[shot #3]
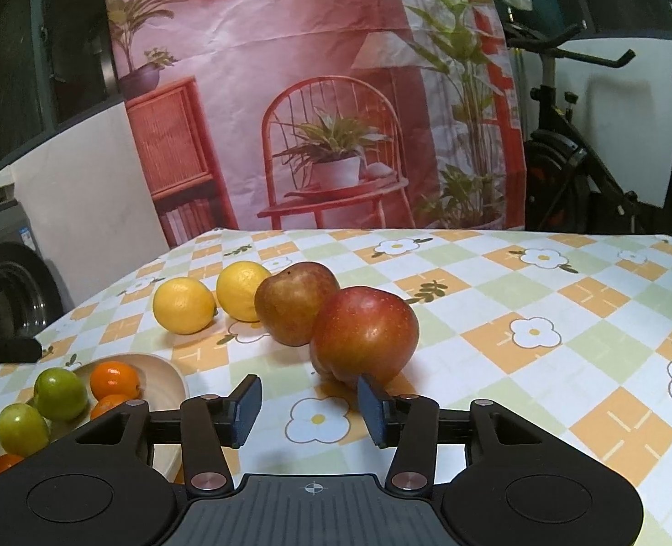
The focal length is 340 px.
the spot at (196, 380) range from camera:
0.238 m
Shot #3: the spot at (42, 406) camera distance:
0.171 m
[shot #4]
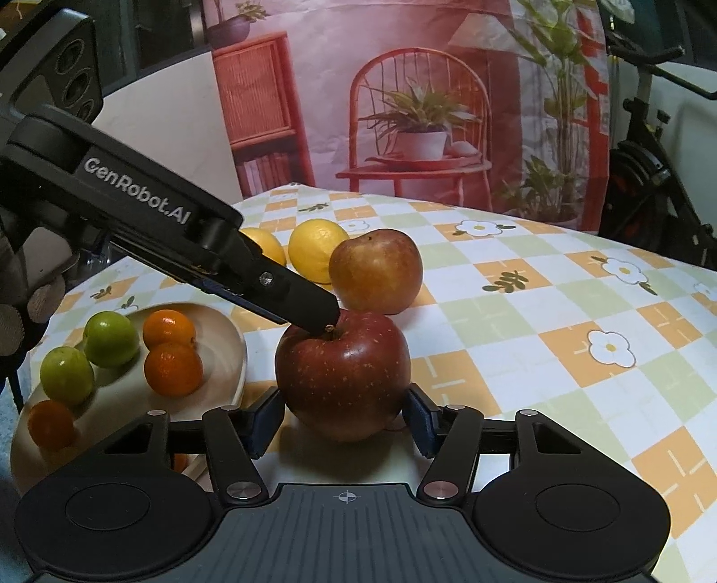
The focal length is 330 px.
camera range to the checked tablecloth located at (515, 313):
0.224 m
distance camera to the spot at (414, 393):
0.121 m
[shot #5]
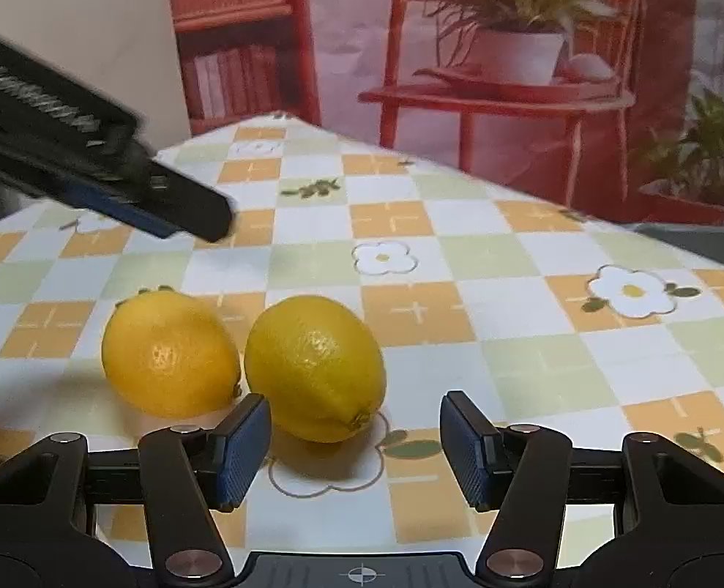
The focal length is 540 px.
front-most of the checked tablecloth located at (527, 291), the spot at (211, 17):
the checked tablecloth located at (527, 291)
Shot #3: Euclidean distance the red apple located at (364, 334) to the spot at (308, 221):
0.830 m
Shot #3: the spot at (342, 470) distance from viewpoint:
0.148 m
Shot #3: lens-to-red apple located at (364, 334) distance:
0.177 m
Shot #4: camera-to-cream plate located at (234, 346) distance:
0.204 m
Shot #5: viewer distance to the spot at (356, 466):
0.213 m
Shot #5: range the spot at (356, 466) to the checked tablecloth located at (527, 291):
0.152 m
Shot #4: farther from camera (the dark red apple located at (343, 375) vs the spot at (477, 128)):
the spot at (477, 128)
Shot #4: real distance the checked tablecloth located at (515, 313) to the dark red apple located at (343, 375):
0.169 m
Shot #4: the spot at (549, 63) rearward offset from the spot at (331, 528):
0.602 m
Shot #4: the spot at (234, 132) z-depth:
0.774 m
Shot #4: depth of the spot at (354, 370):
0.115 m
